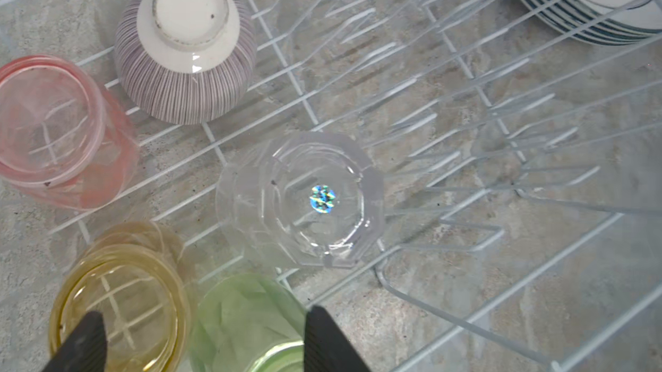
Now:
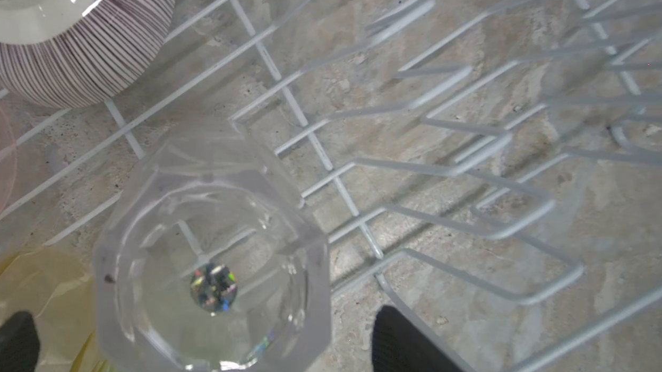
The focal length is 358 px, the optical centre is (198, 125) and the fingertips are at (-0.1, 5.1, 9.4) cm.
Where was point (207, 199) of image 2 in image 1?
[317, 152]
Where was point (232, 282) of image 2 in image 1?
[332, 196]
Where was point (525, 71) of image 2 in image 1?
[460, 142]
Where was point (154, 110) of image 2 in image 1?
[228, 138]
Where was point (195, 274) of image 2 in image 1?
[312, 191]
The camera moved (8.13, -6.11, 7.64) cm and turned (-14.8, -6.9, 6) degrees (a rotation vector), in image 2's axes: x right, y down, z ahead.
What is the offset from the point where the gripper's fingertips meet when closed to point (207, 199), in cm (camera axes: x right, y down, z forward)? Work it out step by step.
Match in image 1: (317, 152)
Lens distortion: small
With the camera's turn undone = (317, 152) rotated by (14.8, 6.9, -6) degrees = (367, 42)
Shift in x = 367 - 207 = 160 px
Pixels from centre = 367 - 198 = 169 px
Depth = (focal length × move right - pixels from centre × move ahead) / shift = (358 × 8.13 - 169 × 7.64) / 160 = (2910.54 - 1291.16) / 160 = 1619.38 / 160 = 10.1 cm
Right of the camera = (x - centre x) × depth / focal length = (207 - 198) × 10.1 / 358 = 0.3 cm
Down from the camera = (y - centre y) × depth / focal length = (199 - 125) × 10.1 / 358 = 2.1 cm
Offset = (right, down, depth) - fingertips = (0.3, 2.1, 10.1) - (-0.1, 5.1, 9.4) = (0.4, -3.0, 0.7) cm
Between the fingers? no
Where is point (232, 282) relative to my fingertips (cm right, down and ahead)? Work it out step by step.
Match in image 1: (332, 196)
Lens distortion: small
With the camera's turn undone = (332, 196) rotated by (14.8, 6.9, -6) degrees = (384, 87)
Shift in y = 87 - 282 = -195 px
Pixels from centre = 87 - 125 = -38 px
Depth = (focal length × move down - pixels from centre × move ahead) / shift = (358 × (-6.11) - (-38) × 7.64) / (-195) = (-2187.38 - (-290.32)) / (-195) = -1897.06 / (-195) = 9.7 cm
Right of the camera ≈ 0.9 cm
Down from the camera ≈ 4.0 cm
Offset = (right, down, depth) - fingertips = (0.9, 4.0, 9.7) - (-0.1, 5.1, 9.4) = (1.0, -1.1, 0.3) cm
Between the fingers? maybe
